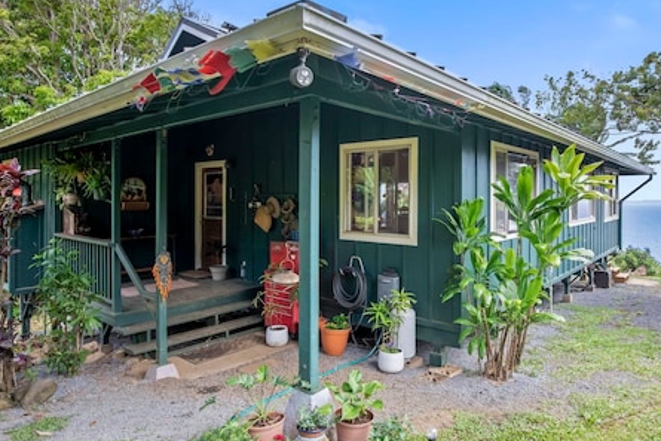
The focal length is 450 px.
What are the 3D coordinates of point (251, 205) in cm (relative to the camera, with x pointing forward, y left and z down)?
(609, 102, -21)

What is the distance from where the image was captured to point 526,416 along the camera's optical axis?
326 centimetres

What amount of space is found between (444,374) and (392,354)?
51cm

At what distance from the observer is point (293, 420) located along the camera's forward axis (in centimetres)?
286

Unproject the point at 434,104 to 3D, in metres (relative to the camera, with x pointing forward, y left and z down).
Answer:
(3.62, -0.87, -0.96)

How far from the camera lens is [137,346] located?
4818 mm

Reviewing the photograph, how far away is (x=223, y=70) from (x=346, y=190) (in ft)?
9.15

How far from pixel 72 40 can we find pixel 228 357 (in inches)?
442

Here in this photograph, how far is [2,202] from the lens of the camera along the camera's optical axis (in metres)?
3.95

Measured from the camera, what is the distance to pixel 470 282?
4.06 meters

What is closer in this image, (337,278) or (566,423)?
(566,423)

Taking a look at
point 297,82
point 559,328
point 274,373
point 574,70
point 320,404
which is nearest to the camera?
point 297,82

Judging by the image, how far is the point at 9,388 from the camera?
4.06 meters

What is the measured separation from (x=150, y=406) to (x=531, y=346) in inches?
151

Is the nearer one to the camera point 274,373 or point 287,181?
point 274,373

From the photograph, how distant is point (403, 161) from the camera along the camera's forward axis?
459 centimetres

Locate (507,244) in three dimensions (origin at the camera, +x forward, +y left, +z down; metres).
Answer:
(5.19, -2.11, 0.28)

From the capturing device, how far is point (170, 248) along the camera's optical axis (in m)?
6.99

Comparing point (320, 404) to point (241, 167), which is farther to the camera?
point (241, 167)

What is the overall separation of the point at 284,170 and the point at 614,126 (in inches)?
545

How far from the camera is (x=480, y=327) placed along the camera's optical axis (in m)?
4.05

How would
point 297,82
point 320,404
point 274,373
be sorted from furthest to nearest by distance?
1. point 274,373
2. point 320,404
3. point 297,82

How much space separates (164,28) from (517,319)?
1205cm
